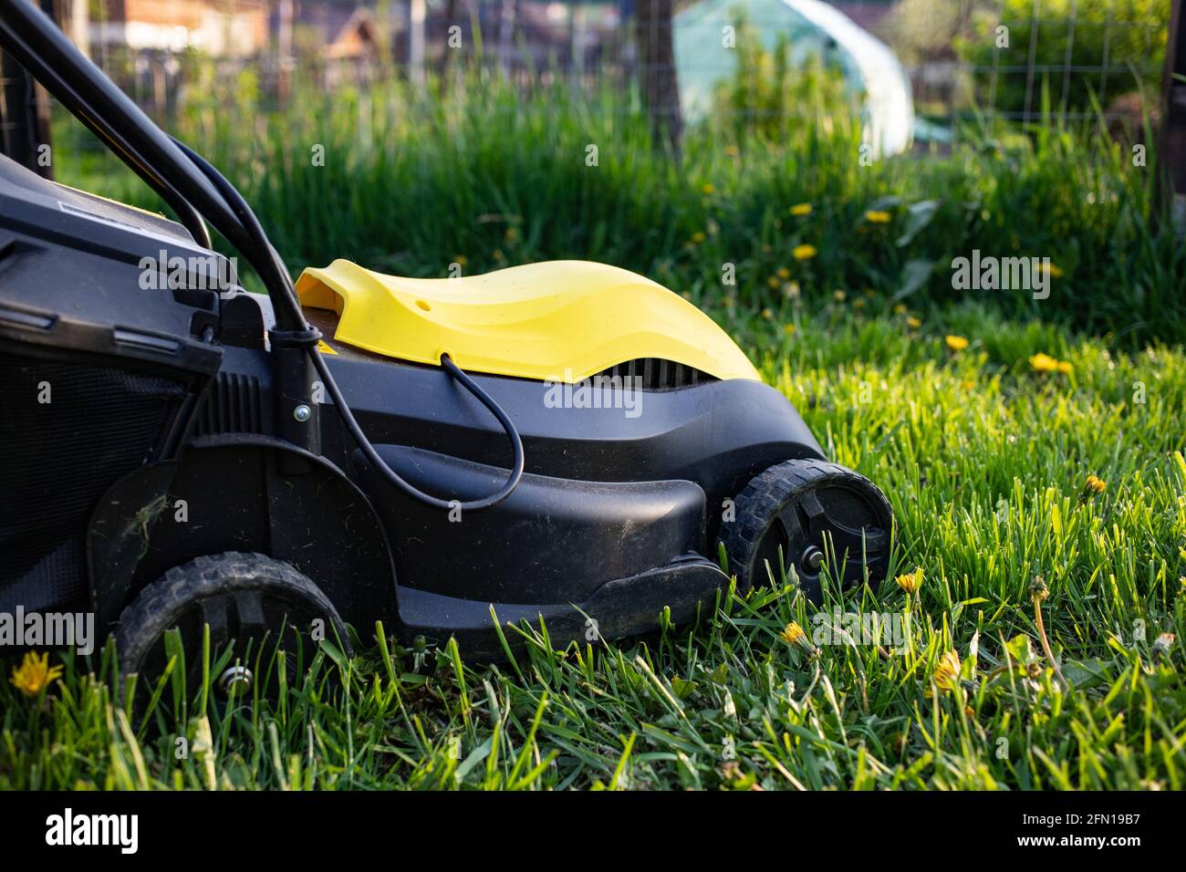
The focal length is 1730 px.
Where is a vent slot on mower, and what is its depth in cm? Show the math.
Location: (656, 374)
Edges: (593, 376), (715, 378)
Span in the image = √((715 - 593)² + (378 - 376)²) = 122 px
Actual span ≈ 9.4 cm
Distance = focal length · actual span / span in the image = 1730 · 9.4 / 122 = 133.3 cm
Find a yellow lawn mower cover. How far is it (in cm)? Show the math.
Location: (525, 320)
Edges: (300, 299), (745, 356)
Span in the image = √((745 - 300)² + (356 - 299)²) = 449 px
Actual span ≈ 33.2 cm
Distance = focal length · actual span / span in the image = 1730 · 33.2 / 449 = 127.9 cm
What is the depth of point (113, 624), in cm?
112.9
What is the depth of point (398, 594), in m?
1.221
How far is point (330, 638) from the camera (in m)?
1.188
